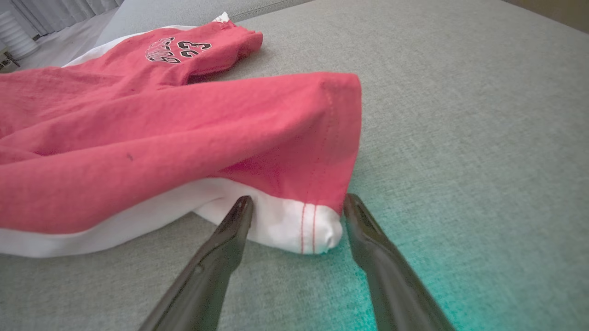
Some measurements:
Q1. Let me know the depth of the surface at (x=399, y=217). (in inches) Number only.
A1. 4.1

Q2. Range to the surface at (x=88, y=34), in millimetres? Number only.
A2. 2016

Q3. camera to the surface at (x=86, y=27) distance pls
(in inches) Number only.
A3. 87.7

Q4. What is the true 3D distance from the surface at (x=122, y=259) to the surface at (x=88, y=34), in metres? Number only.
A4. 3.019

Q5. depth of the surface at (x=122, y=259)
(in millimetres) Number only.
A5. 112

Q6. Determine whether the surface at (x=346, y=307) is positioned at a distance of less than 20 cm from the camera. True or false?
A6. true

